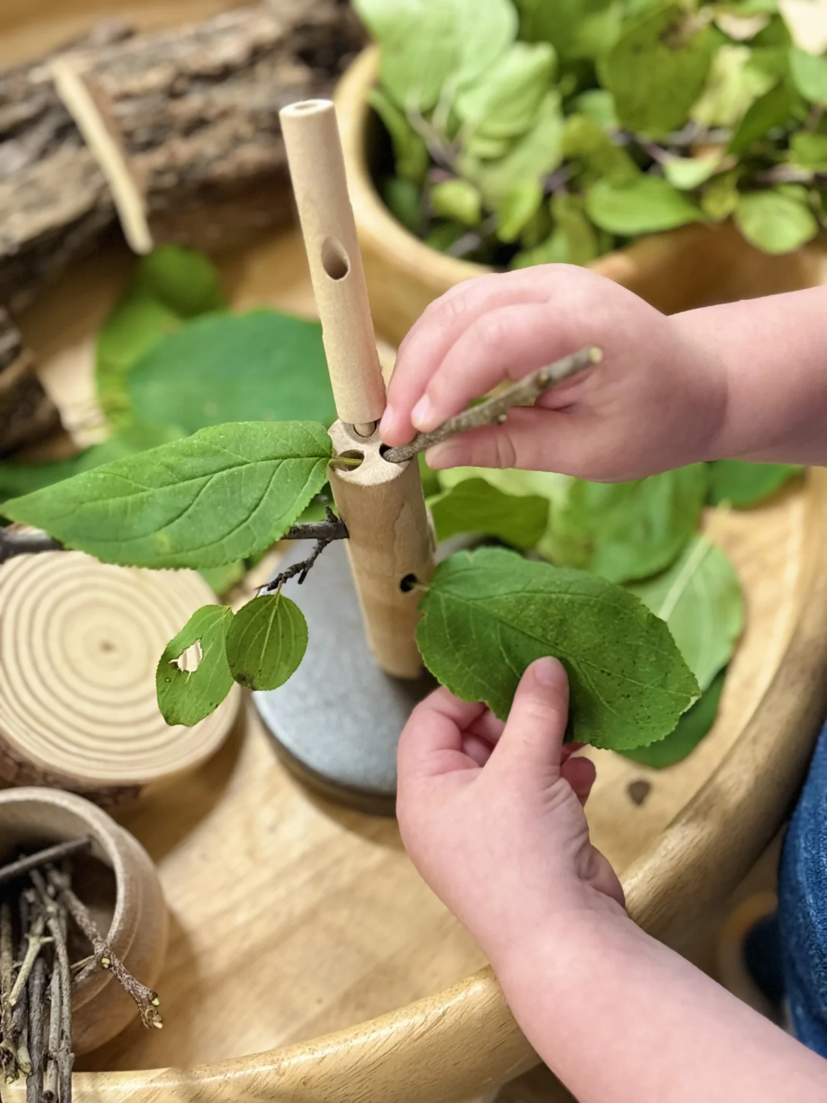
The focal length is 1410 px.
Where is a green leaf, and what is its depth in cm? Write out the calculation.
Position in the image: (560, 625)
Edge pixels: (426, 594), (692, 701)
Apparent span = sqrt((692 - 426)^2 + (701 - 594)^2) = 287 px
Real span: about 9.3 cm
Distance from the camera = focal length * real span / apparent span = 1410 * 9.3 / 287 = 45.7 cm
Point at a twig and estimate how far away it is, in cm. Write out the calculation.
Position in the image: (498, 402)
Edge pixels: (388, 460), (602, 352)
Apparent span = sqrt((602 - 388)^2 + (460 - 352)^2) = 240 px
Real span: about 6.4 cm
Distance from the camera = focal length * real span / apparent span = 1410 * 6.4 / 240 = 37.6 cm
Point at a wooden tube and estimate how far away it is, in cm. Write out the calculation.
Position in the image: (335, 262)
Edge pixels: (305, 103), (365, 434)
Apparent span = sqrt((365 - 305)^2 + (434 - 103)^2) = 336 px
Real span: about 9.2 cm
Distance from the camera = focal length * real span / apparent span = 1410 * 9.2 / 336 = 38.6 cm
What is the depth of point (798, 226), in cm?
58.8
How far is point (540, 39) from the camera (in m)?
0.668
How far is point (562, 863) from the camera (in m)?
0.428
